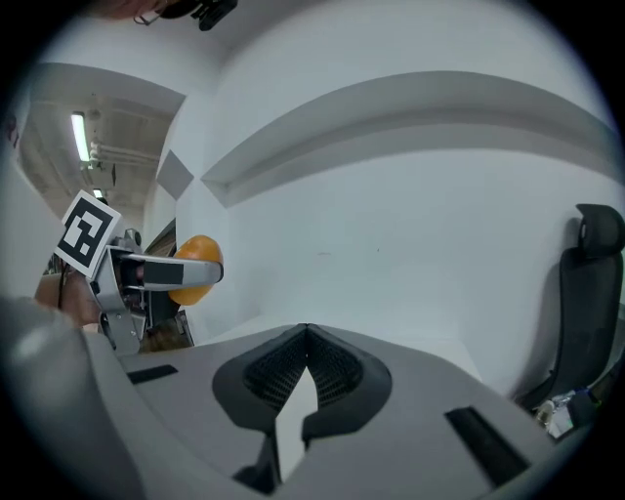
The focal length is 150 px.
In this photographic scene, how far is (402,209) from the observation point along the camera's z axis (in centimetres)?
37.0

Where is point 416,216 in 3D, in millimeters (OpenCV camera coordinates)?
(290, -93, 354)

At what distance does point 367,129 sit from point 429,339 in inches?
27.28

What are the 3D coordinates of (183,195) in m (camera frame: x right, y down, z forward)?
(-0.773, -0.325, 0.692)

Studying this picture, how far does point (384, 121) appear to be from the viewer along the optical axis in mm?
359

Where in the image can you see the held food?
(200, 247)

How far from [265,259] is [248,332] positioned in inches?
11.97

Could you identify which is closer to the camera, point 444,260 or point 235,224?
point 444,260

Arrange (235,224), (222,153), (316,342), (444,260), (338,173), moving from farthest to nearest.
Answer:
(235,224), (222,153), (338,173), (444,260), (316,342)

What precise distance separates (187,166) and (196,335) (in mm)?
973

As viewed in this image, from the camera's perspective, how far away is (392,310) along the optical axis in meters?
0.398

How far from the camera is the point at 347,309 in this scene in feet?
1.523

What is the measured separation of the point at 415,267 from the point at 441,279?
0.087m

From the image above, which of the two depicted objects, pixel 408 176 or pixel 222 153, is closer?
pixel 408 176

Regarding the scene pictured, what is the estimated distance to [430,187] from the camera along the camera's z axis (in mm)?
328

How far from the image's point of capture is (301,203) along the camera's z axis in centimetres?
52.0

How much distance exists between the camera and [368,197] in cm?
41.2

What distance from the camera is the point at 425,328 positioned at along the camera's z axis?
350mm
